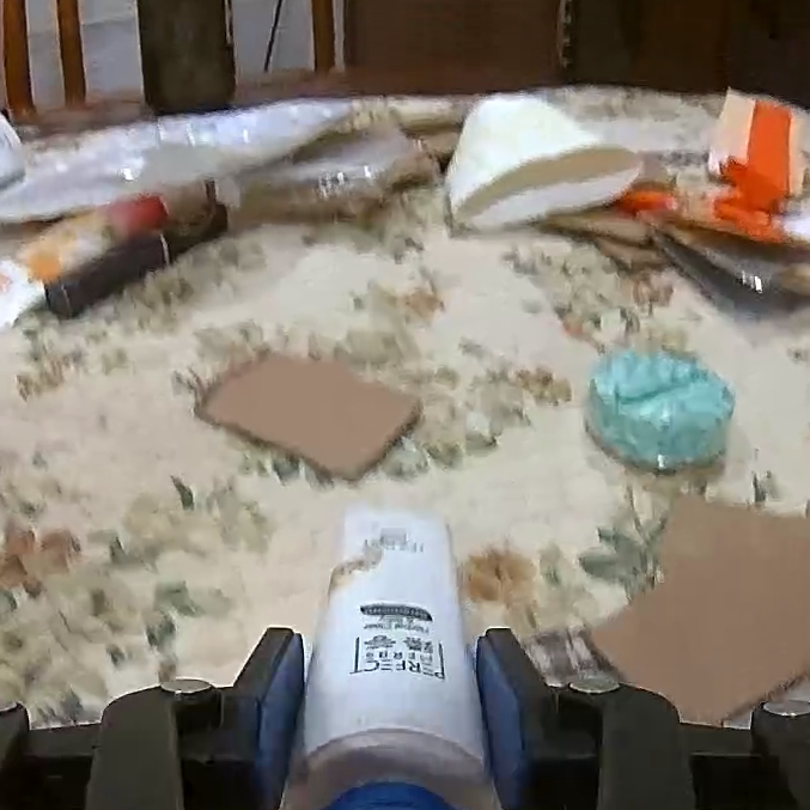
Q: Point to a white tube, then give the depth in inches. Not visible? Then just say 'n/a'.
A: (x=393, y=651), 4.8 inches
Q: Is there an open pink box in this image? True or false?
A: False
